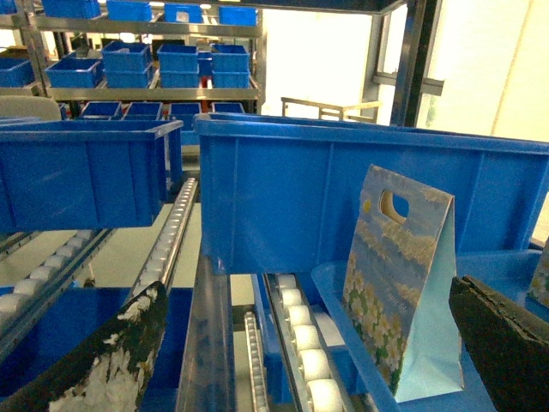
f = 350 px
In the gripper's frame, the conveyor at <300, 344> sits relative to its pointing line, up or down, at 0.202m down.
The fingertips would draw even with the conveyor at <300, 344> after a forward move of 0.141m.
